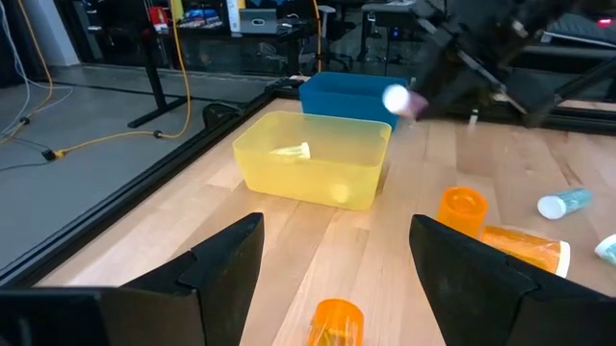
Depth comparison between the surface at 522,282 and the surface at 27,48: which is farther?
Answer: the surface at 27,48
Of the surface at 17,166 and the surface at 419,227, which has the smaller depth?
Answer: the surface at 419,227
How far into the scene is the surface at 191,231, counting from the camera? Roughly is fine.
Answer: 37 cm
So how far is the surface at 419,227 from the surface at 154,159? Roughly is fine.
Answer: 242 cm
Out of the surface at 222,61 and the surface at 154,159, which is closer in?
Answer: the surface at 154,159
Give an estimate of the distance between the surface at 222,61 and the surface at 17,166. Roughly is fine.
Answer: 214 cm
